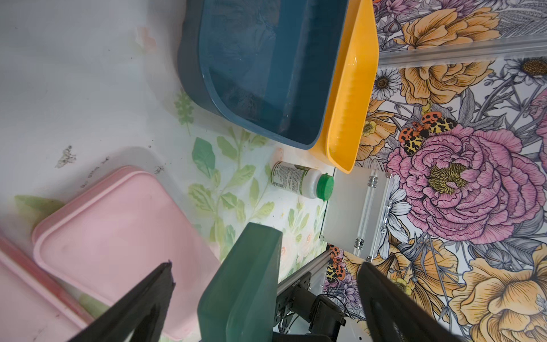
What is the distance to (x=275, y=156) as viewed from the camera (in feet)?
1.167

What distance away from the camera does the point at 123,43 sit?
6.33 inches

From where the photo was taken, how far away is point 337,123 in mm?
567

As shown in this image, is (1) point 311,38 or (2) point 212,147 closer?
(2) point 212,147

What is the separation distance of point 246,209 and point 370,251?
17.71 inches

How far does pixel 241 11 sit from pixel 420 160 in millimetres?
713

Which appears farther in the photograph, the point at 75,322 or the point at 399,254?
the point at 399,254

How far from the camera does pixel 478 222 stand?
56.6 centimetres

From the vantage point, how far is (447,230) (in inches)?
23.89

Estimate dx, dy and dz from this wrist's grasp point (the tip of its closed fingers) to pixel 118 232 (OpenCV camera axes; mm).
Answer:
(-120, 0, 59)

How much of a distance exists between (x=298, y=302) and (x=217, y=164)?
45.0 centimetres

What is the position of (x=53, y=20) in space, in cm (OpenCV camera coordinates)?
(-14.6, -9.2, 13.0)

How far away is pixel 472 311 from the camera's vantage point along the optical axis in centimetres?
56.1

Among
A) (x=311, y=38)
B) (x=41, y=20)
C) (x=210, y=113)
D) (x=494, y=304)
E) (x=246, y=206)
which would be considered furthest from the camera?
(x=494, y=304)

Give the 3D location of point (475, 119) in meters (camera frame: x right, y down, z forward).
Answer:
(0.638, -0.131, 0.587)

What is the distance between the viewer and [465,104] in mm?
602

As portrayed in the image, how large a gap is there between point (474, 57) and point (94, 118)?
0.934 m

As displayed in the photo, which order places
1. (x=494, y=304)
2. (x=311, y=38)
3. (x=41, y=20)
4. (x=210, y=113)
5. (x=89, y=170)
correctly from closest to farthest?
(x=41, y=20) → (x=89, y=170) → (x=210, y=113) → (x=311, y=38) → (x=494, y=304)

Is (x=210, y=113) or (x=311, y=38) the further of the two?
(x=311, y=38)

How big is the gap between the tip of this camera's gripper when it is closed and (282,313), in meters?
0.496

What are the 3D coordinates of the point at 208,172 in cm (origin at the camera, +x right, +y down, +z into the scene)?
(-7.7, 0.9, 24.9)

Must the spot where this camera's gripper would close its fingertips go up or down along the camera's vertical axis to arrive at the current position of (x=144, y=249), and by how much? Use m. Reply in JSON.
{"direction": "down", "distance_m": 0.021}

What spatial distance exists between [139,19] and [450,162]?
0.835 m

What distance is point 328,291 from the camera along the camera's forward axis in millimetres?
785

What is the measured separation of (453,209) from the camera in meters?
0.601

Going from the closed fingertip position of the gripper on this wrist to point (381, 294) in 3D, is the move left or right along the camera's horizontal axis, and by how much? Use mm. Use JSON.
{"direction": "right", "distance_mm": 47}

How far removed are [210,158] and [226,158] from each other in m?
0.027
